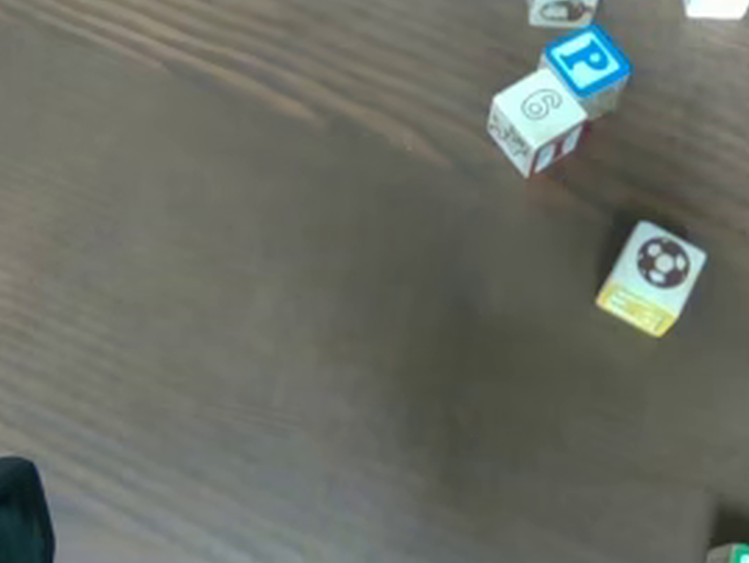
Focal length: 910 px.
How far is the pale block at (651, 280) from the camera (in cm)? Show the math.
Real span ≈ 3.8 cm
Endpoints: (630, 320), (675, 237)
Span in the image = √((675 − 630)² + (320 − 237)²) = 94 px
Distance = focal length × real span ÷ span in the image = 910 × 3.8 ÷ 94 = 36.8 cm
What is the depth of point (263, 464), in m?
0.34
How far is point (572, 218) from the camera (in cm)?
39.5
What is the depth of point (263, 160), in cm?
39.4
